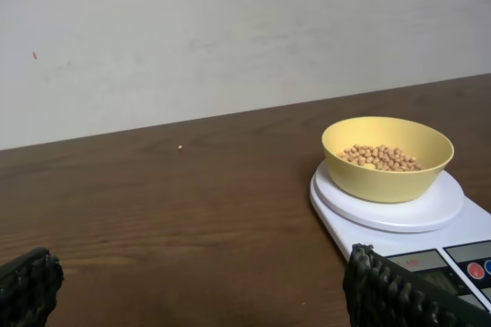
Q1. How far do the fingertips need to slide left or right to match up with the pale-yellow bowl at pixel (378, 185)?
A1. Should be 6.3 inches to the right.

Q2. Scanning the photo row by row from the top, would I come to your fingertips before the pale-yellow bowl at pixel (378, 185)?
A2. No.

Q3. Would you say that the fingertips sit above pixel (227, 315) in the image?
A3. Yes.

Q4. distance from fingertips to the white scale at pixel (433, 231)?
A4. 11.1 inches, roughly.

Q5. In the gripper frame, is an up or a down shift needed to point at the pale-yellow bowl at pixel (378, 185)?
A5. Shift down.

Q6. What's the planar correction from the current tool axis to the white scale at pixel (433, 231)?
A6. It's 8.4 inches to the right and 4.2 inches down in the gripper's frame.

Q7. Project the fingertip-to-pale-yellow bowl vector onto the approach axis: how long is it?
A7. 6.6 inches or so.

